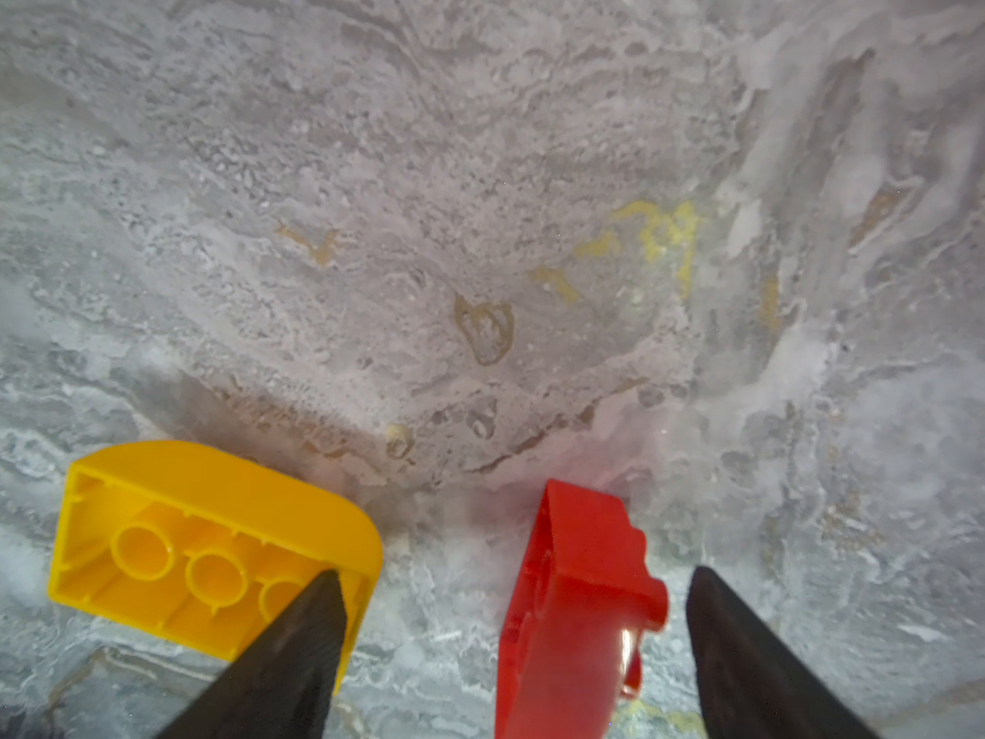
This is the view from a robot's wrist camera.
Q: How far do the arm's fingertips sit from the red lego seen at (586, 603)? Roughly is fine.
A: 2 centimeters.
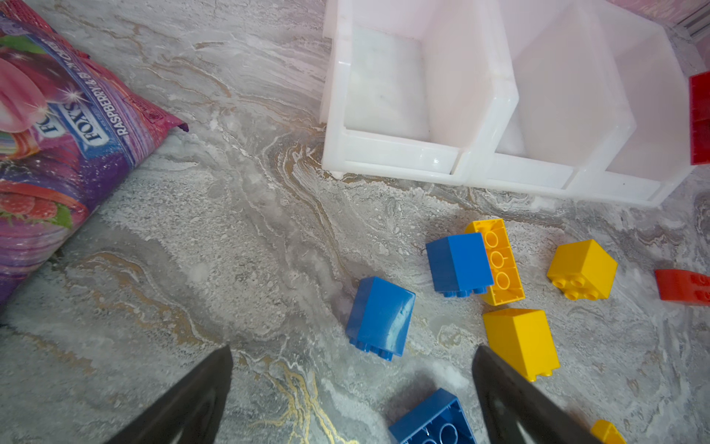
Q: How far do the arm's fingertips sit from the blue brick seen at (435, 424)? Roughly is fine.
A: 12 centimeters.
